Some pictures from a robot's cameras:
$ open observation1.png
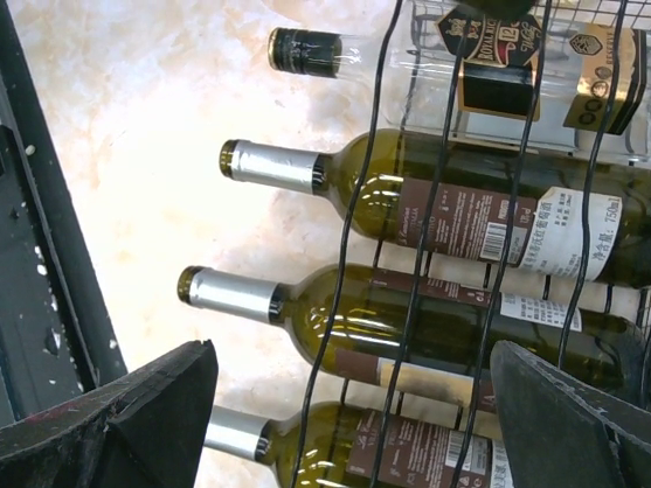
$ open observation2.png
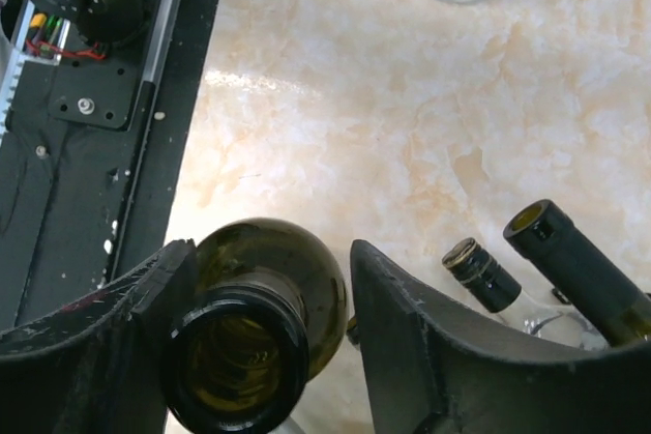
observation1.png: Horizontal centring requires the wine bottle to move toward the left.
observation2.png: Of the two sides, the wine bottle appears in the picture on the right.
